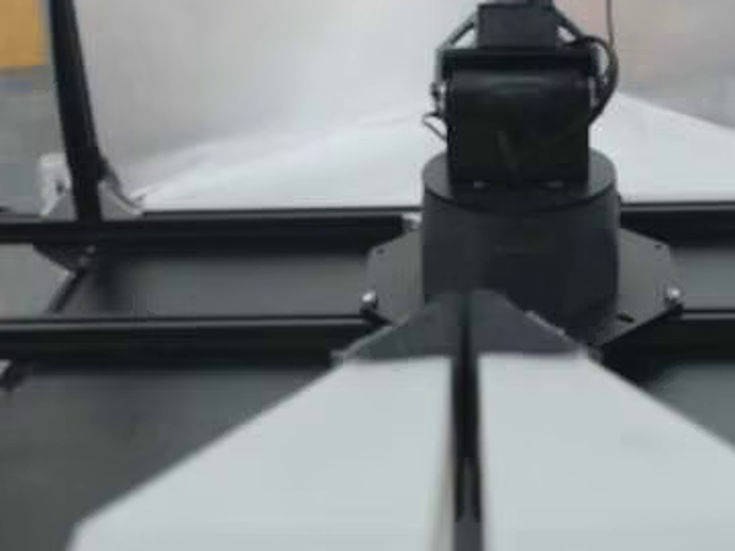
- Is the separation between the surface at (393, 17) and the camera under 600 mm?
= No
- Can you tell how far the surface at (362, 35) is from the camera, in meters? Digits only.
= 1.126
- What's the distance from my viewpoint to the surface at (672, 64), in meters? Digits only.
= 1.164
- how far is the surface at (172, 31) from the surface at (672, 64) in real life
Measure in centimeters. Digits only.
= 43.9
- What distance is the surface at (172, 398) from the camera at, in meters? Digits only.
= 0.736
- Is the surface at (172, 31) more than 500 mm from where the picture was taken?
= Yes
